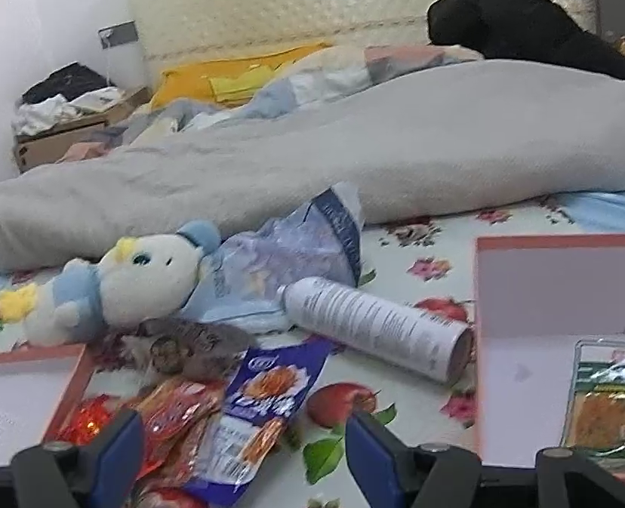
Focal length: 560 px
What's the additional depth of point 353,155 compared with point 52,390? I need it in centimetres. Just the number. -> 29.5
I'd like the distance from the camera to point 4,417. I need it in centimetres. Just the number. -> 53.5
From this vantage point, how far off is point 549,56? I need it in centimetres. Just the number. -> 117.7
What's the camera depth reading for point 213,61? I need it in centimetres. Just the number. -> 202.8
